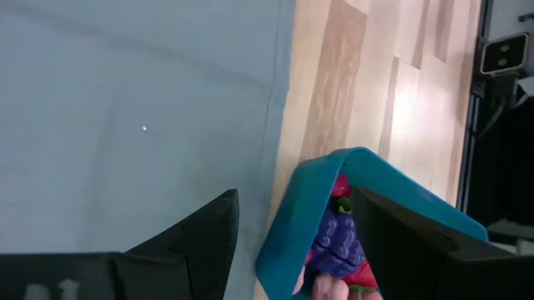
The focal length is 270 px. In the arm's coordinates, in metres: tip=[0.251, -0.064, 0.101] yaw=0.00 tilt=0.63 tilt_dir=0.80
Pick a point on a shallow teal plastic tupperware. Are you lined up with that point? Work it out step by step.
Shallow teal plastic tupperware: at (371, 174)
Where the gripper would land if it went straight down: (219, 188)
Offset right in the picture ≈ 0.111 m
Offset up in the picture ≈ 0.011 m
Picture right, in the arm's axes = (cos(yaw), sin(yaw)) = (cos(0.00), sin(0.00)) = (1.000, 0.000)
Picture up, in the arm's axes = (-sin(yaw), cos(yaw)) = (0.000, 1.000)
Move = offset right × picture right + offset up × picture up = 0.111 × (1.000, 0.000) + 0.011 × (0.000, 1.000) = (0.111, 0.011) m
Goal = tip + move = (0.251, -0.064) + (0.111, 0.011) = (0.362, -0.053) m
Distance to move = √(0.111² + 0.011²) = 0.112 m
Lined up (within 0.02 m)? 0.112 ≥ 0.02, so no
